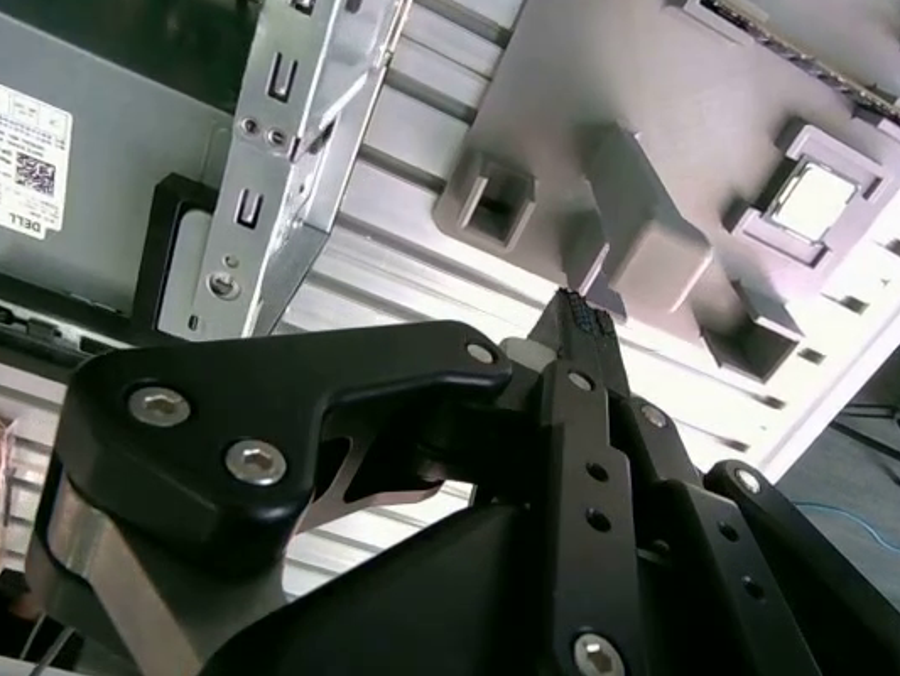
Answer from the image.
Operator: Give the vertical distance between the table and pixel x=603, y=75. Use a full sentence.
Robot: Relative to the table, the height of pixel x=603, y=75 is 0.0 in.
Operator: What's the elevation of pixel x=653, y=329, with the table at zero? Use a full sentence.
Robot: Measured up from the table, pixel x=653, y=329 is at 0.0 in.
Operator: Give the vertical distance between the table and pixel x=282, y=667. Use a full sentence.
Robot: Relative to the table, the height of pixel x=282, y=667 is 12.3 in.
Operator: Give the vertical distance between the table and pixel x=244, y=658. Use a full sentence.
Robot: Pixel x=244, y=658 is 12.3 in above the table.
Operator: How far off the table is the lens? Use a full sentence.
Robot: The lens's height over the table is 13.6 in.
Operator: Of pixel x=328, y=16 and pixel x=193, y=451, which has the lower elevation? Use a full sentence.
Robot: Of pixel x=328, y=16 and pixel x=193, y=451, pixel x=328, y=16 is lower.
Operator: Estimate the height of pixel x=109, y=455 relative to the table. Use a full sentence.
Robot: Relative to the table, the height of pixel x=109, y=455 is 11.6 in.
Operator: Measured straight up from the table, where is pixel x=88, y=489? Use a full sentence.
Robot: Pixel x=88, y=489 is 11.5 in above the table.
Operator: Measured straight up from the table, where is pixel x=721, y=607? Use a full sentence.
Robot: Measured up from the table, pixel x=721, y=607 is at 11.7 in.
